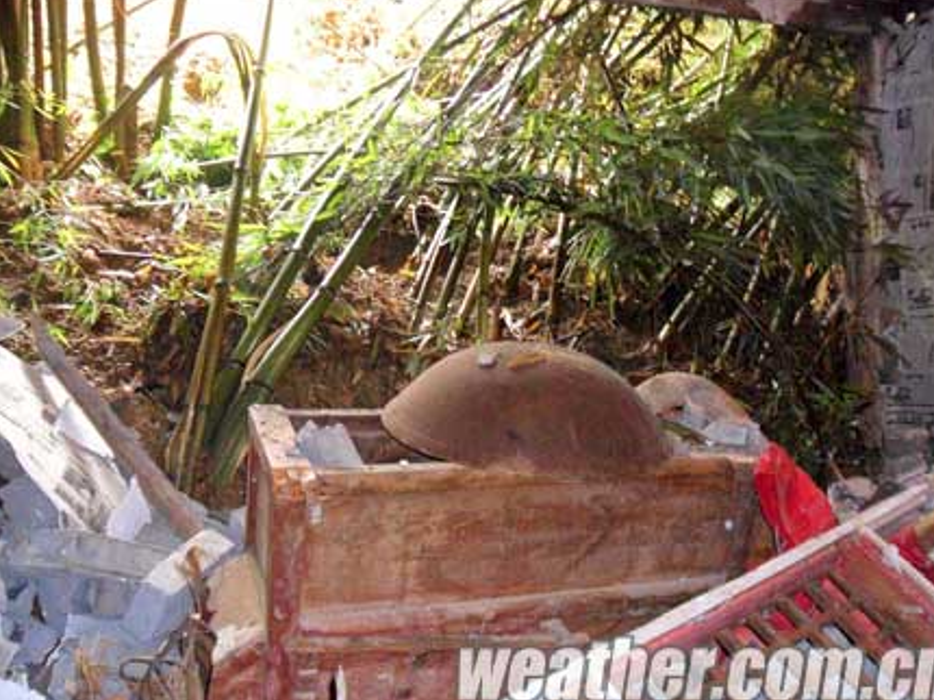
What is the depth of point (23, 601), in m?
2.20
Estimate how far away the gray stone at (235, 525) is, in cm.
259.0
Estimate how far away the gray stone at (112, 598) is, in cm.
229.3
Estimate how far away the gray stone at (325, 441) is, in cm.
214.3
